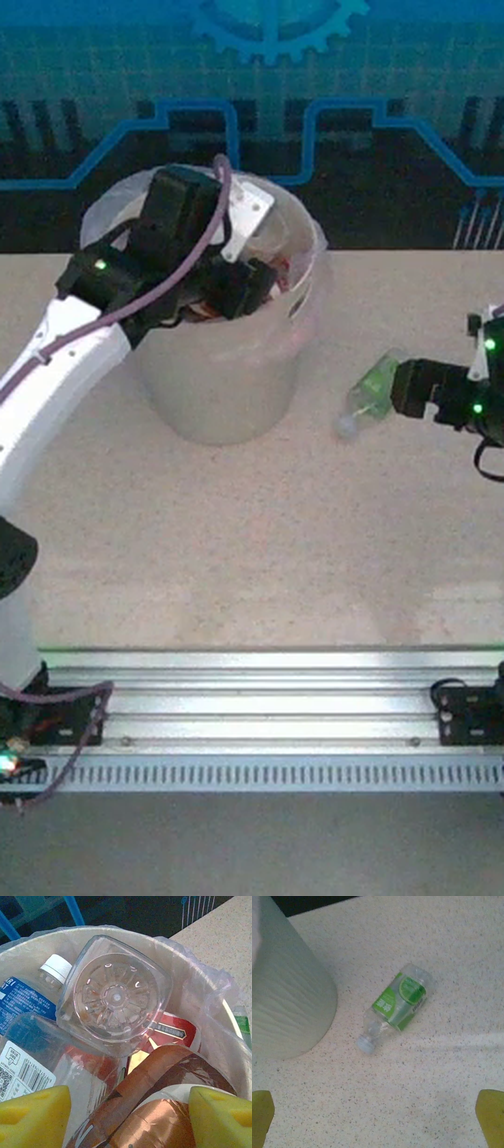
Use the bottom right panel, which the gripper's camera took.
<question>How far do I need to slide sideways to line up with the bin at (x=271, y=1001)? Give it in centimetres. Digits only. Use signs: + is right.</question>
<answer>-12.6</answer>
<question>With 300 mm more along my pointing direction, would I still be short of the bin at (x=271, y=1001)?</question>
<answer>No.</answer>
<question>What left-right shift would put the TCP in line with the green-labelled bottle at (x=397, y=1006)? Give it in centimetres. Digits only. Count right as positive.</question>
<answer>3.8</answer>
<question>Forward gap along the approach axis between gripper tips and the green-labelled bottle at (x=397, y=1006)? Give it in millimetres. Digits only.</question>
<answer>225</answer>
